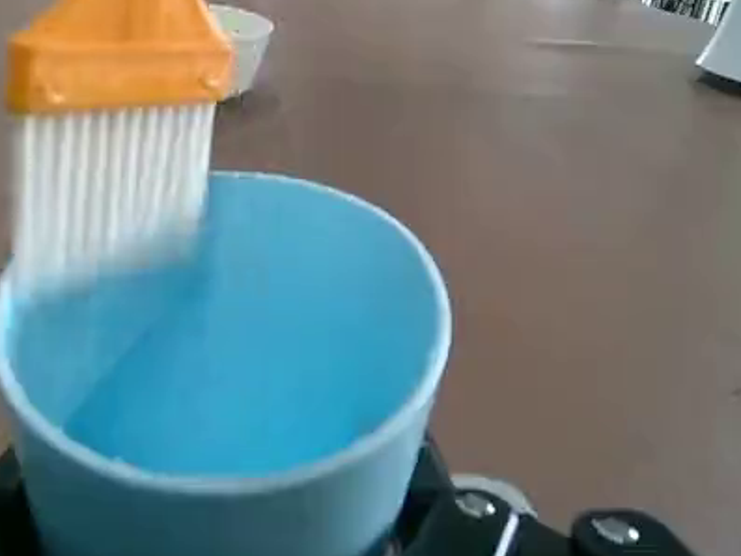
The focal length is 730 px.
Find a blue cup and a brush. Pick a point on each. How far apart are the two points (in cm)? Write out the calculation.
Blue cup: pixel (221, 407), depth ≈ 15.8 cm
Brush: pixel (122, 71), depth ≈ 11.0 cm
Gap in the image plane ≈ 6.6 cm
Depth gap = 15.8 - 11.0 = 4.8 cm
Distance = √(gap in the image plane² + depth gap²) = √(6.6² + 4.8²) = 8.2 cm
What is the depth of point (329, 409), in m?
0.15
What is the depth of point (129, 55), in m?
0.11
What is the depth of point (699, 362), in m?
0.26
